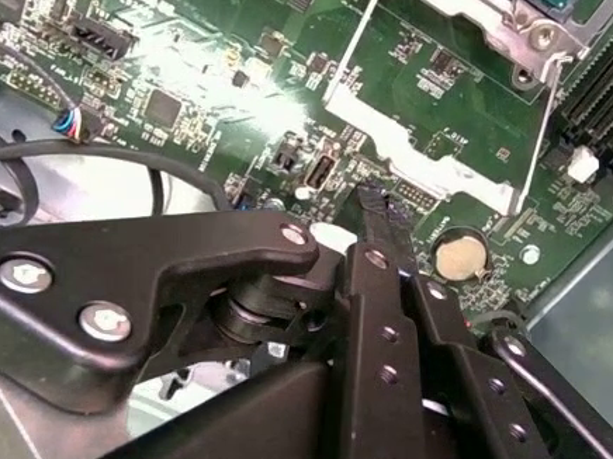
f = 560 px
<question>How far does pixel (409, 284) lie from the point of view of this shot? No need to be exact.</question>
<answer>That's 5 in.</answer>
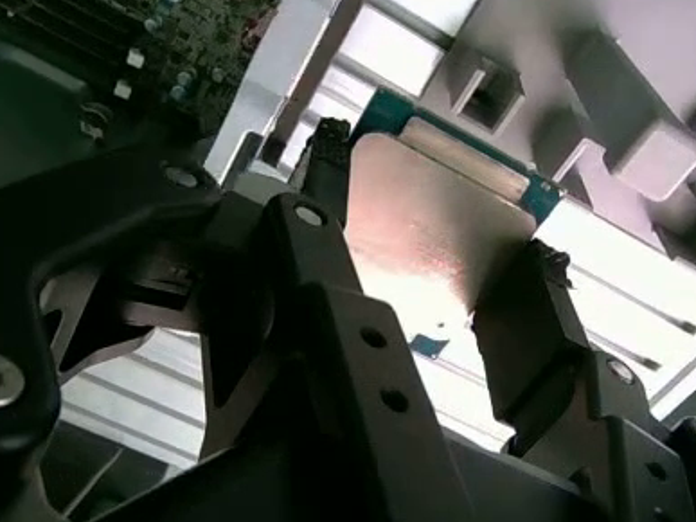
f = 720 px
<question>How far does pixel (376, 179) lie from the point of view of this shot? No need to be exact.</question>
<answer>That's 6 in.</answer>
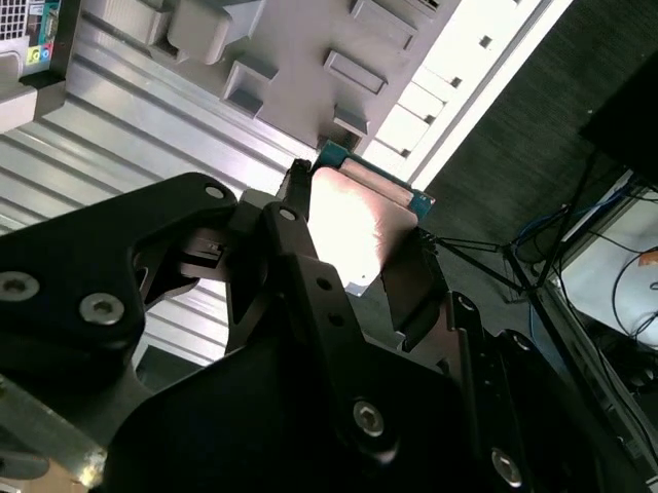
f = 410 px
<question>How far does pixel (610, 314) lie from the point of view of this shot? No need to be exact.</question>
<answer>That's 56 in.</answer>
